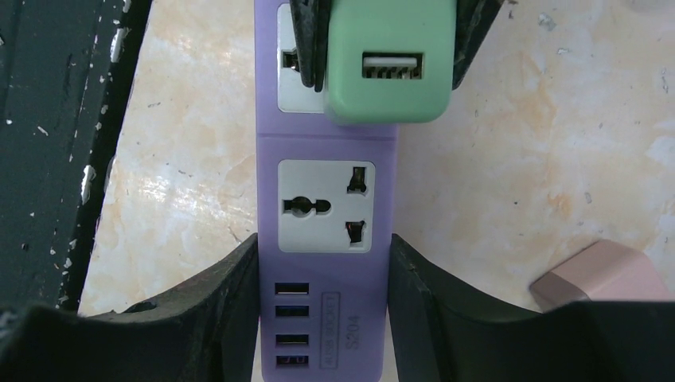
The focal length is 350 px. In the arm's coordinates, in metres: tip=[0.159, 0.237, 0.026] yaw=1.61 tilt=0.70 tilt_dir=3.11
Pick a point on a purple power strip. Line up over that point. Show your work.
Purple power strip: pixel (325, 319)
Where the gripper would land: (328, 240)
Offset right in the picture ≈ -0.002 m
Offset up in the picture ≈ -0.022 m
Picture right, in the arm's axes = (cos(yaw), sin(yaw)) = (cos(1.61), sin(1.61)) = (-0.039, 0.999)
Picture up, in the arm's axes = (-sin(yaw), cos(yaw)) = (-0.999, -0.039)
Move = offset right · picture right + offset up · picture up = -0.002 · (-0.039, 0.999) + (-0.022) · (-0.999, -0.039) = (0.022, -0.001) m
New position = tip + move = (0.159, 0.237) + (0.022, -0.001) = (0.181, 0.236) m
Distance to move = √(0.022² + (-0.001)²) = 0.022 m
Already lined up (within 0.02 m)? 0.022 ≥ 0.02, so no
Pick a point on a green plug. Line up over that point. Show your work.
Green plug: pixel (388, 64)
Where the gripper would land: (328, 240)
Offset right in the picture ≈ 0.008 m
Offset up in the picture ≈ 0.059 m
Picture right, in the arm's axes = (cos(yaw), sin(yaw)) = (cos(1.61), sin(1.61)) = (-0.039, 0.999)
Picture up, in the arm's axes = (-sin(yaw), cos(yaw)) = (-0.999, -0.039)
Move = offset right · picture right + offset up · picture up = 0.008 · (-0.039, 0.999) + 0.059 · (-0.999, -0.039) = (-0.059, 0.006) m
New position = tip + move = (0.159, 0.237) + (-0.059, 0.006) = (0.100, 0.243) m
Distance to move = √((-0.059)² + 0.006²) = 0.059 m
Already lined up (within 0.02 m)? 0.059 ≥ 0.02, so no
